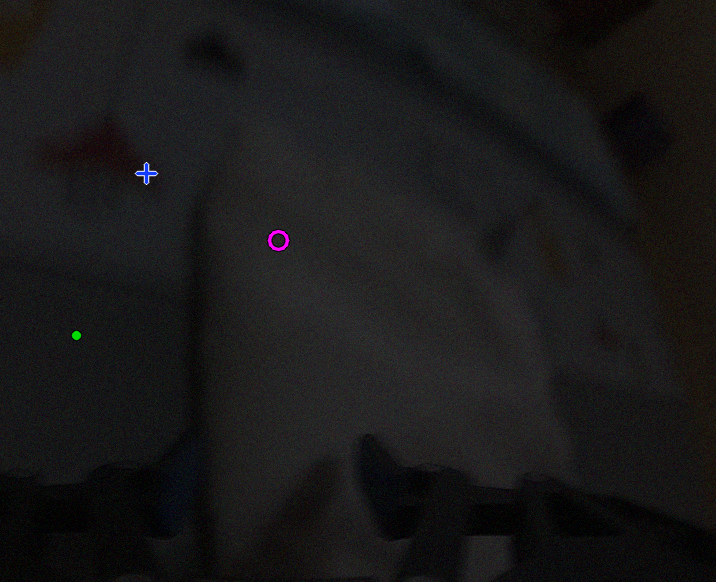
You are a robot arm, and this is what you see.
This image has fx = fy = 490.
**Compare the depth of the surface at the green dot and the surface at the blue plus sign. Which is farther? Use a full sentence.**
In terms of distance to the camera, between the surface at the green dot and the surface at the blue plus sign the larger belongs to the surface at the blue plus sign.

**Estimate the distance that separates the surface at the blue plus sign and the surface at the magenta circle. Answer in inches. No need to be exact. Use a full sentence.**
The distance from the surface at the blue plus sign to the surface at the magenta circle is 4 inches.

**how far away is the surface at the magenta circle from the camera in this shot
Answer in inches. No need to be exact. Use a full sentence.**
The surface at the magenta circle is at a depth of 9 inches.

